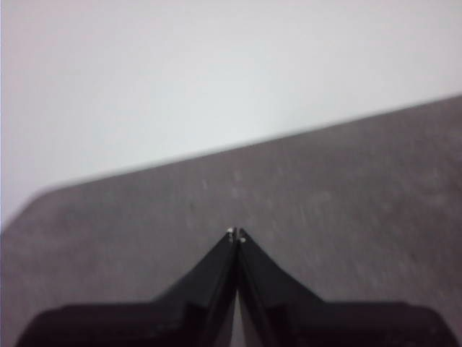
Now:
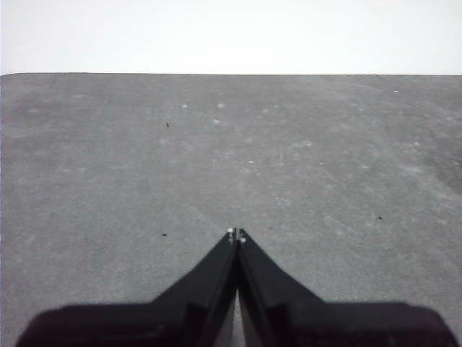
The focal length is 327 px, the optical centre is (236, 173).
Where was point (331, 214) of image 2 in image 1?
[365, 267]
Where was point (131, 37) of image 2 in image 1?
[151, 136]
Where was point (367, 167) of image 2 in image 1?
[392, 210]
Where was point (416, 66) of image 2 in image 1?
[418, 97]
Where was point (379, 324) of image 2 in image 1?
on the gripper
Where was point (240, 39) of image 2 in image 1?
[245, 114]
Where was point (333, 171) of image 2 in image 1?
[358, 222]
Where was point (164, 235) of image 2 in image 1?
hidden
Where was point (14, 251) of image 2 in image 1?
out of view
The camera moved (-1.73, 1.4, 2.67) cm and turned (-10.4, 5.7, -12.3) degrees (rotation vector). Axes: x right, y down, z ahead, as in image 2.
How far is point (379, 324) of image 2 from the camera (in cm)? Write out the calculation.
Same point in image 1: it moves with the camera, so can't triangulate
Depth by eye ≈ 5.3 cm
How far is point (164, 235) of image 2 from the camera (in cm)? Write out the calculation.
Same point in image 1: hidden, so can't triangulate
Depth by eye ≈ 30.7 cm
